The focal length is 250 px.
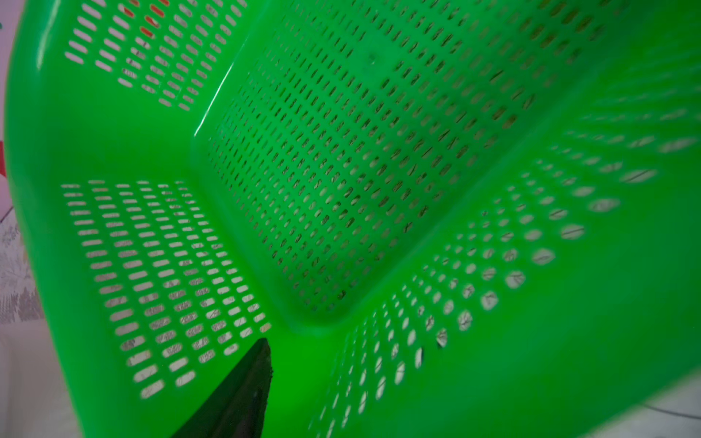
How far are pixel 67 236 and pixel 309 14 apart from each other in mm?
213

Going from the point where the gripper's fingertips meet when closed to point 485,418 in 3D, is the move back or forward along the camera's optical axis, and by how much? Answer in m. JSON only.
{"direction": "back", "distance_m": 0.036}

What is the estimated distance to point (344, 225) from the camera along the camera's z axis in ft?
0.55

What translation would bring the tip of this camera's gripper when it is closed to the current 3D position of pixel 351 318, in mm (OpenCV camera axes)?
(4, 14, 67)

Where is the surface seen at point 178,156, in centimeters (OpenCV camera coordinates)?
(-15.6, -5.0, 22.8)

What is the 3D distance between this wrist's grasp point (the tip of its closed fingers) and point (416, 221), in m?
0.08

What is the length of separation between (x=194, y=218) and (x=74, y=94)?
0.363 ft

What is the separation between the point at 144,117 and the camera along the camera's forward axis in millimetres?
206

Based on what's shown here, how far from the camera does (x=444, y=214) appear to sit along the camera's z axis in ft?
0.46

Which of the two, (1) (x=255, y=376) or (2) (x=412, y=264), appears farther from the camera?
(2) (x=412, y=264)

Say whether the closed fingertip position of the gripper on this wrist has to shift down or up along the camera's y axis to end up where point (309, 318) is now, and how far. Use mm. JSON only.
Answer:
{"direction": "down", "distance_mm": 20}

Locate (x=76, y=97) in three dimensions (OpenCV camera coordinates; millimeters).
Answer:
(-193, -78, 175)

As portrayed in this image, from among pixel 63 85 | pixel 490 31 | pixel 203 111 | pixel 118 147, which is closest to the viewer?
pixel 490 31

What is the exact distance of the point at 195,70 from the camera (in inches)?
8.43

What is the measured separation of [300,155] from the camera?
0.19 m

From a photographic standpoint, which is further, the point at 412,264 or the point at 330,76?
the point at 330,76

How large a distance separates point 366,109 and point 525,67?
0.09m

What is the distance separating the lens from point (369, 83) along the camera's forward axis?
0.17 m

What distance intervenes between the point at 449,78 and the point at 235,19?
0.19 metres

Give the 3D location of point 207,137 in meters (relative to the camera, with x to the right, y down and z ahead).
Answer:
(-0.132, -0.067, 0.233)

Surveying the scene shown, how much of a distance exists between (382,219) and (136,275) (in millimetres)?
155

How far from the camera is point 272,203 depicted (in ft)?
0.65

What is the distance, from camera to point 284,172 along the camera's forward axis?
193 millimetres

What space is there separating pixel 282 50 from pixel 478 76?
151 mm

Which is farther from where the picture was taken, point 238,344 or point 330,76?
point 330,76

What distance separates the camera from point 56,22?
0.16m

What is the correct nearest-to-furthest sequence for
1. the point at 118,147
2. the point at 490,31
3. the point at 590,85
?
the point at 590,85, the point at 490,31, the point at 118,147
